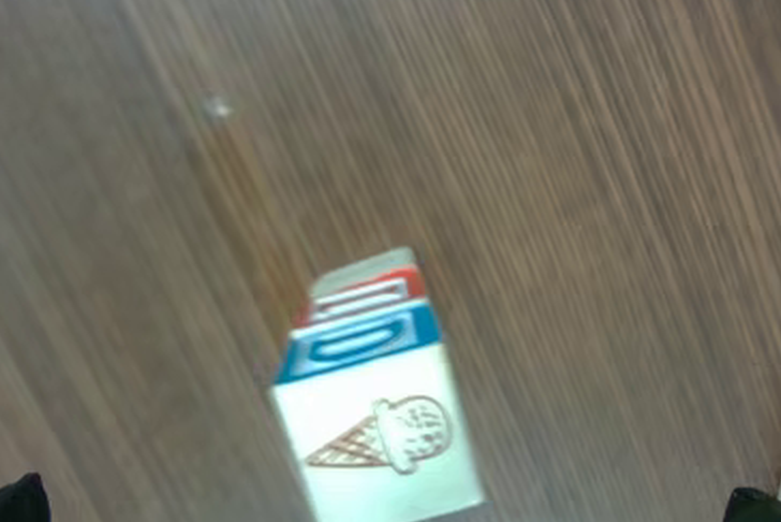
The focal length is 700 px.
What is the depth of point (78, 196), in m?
0.20
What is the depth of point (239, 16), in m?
0.19
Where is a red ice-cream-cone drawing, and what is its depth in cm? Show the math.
Position in the image: (402, 437)
Endpoints: (378, 400), (378, 465)
Span in the image = 465 - 400 = 65 px
Physical span ≈ 1.1 cm
Distance from the camera = focal length * physical span / span in the image = 700 * 1.1 / 65 = 11.8 cm
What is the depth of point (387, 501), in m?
0.12
